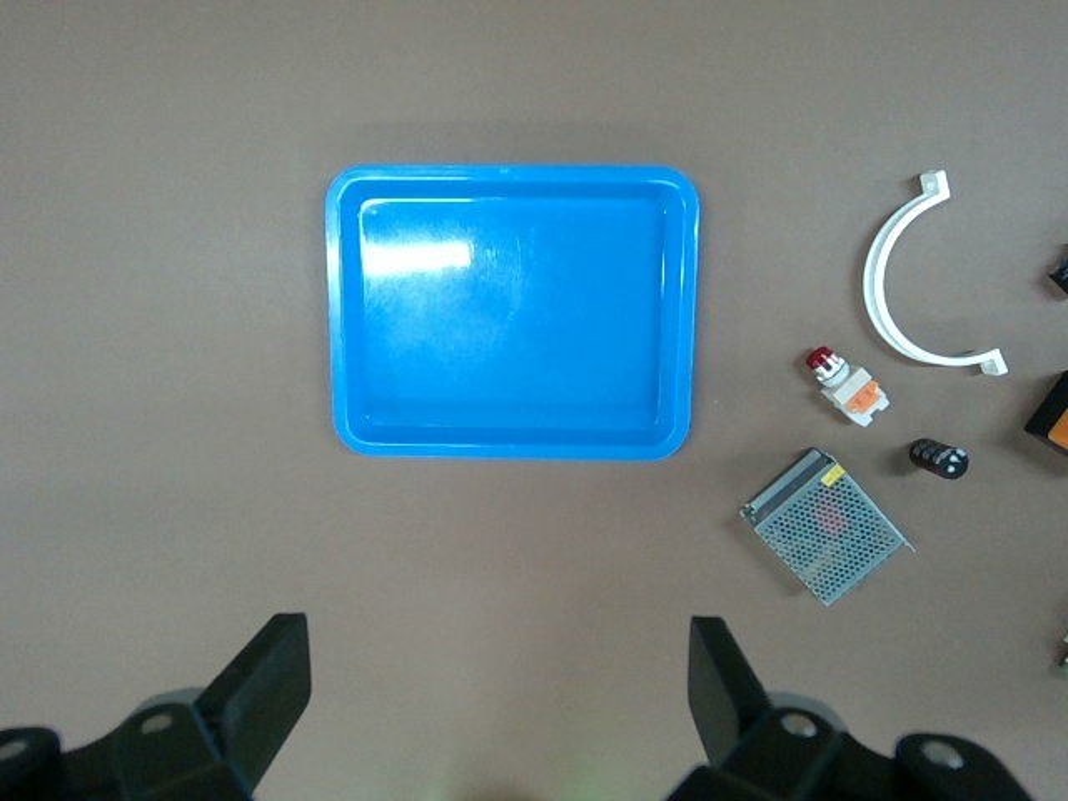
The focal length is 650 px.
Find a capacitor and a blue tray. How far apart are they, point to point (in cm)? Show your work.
Capacitor: at (943, 459), depth ≈ 58.5 cm
Blue tray: at (513, 301), depth ≈ 61.4 cm
Gap in the image plane ≈ 42.0 cm
Depth gap = 61.4 - 58.5 = 2.9 cm
Distance = sqrt(gap in the image plane^2 + depth gap^2) = sqrt(42.0^2 + 2.9^2) = 42.1 cm
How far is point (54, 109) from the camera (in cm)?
59.1
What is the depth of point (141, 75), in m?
0.585
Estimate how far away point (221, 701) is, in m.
0.115
